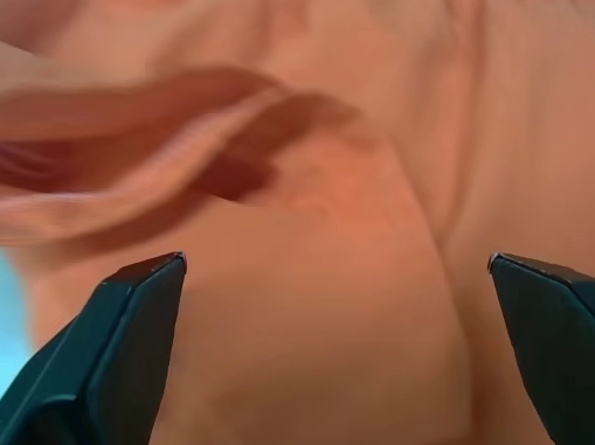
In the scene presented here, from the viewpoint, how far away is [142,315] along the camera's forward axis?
0.07m

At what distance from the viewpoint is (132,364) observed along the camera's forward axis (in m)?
0.07

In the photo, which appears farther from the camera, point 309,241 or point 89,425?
point 309,241

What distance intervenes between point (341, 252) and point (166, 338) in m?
0.05

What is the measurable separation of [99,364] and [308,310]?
0.196 feet

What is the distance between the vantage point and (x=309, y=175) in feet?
0.47

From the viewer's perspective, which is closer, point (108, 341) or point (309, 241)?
point (108, 341)

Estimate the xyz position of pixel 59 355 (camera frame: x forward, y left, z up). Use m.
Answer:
(0.061, 0.033, -0.018)

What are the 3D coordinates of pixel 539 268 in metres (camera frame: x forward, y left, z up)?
(0.090, -0.048, -0.009)

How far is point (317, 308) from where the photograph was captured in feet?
0.38

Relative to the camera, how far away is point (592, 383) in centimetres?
7.0

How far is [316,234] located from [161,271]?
5.2 cm

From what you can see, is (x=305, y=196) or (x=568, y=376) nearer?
(x=568, y=376)

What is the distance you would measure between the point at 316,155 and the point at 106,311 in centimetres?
9.0

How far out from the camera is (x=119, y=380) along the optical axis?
6.7cm

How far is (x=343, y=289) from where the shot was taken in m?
0.12

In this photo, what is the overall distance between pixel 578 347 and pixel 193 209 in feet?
0.32

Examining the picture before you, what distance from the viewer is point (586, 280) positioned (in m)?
0.08

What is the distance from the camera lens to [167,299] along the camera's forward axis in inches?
3.58

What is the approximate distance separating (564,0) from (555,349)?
0.531 feet

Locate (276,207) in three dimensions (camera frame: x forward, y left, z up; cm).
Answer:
(13.6, 0.6, 0.4)
